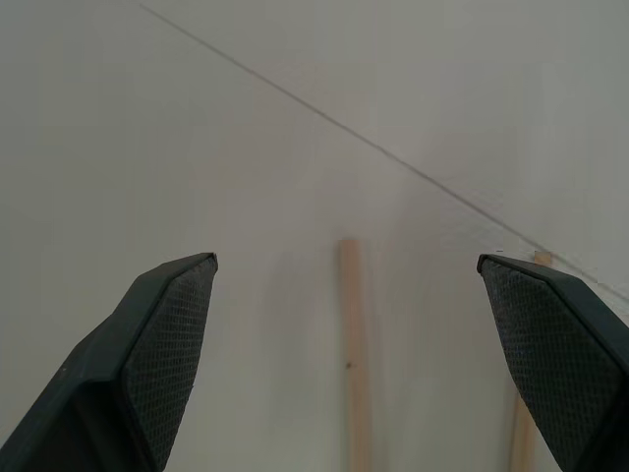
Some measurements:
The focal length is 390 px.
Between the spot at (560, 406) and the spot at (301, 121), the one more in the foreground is the spot at (560, 406).
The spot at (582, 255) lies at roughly 192 mm from the camera.
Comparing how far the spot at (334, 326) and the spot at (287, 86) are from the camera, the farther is the spot at (287, 86).
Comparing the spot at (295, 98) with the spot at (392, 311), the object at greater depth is the spot at (295, 98).
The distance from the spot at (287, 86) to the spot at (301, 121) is 24 mm.
